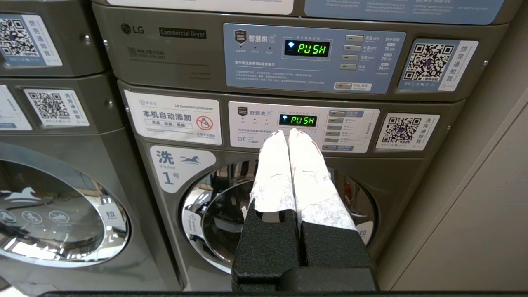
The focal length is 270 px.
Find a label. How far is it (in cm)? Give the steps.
Location: (407, 130)
Edge pixels: (382, 130), (432, 133)
Span in the image = sqrt((432 - 382)**2 + (133 - 130)**2) = 50 px
Real span ~ 10.3 cm
Distance = focal length * real span / span in the image = 270 * 10.3 / 50 = 55.6 cm
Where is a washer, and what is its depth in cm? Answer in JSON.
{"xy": [83, 237], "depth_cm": 84.6}
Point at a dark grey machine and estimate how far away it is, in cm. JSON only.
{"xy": [365, 83], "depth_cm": 45.8}
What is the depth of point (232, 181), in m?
0.637
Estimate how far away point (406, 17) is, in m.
0.393
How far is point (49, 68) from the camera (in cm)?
49.7
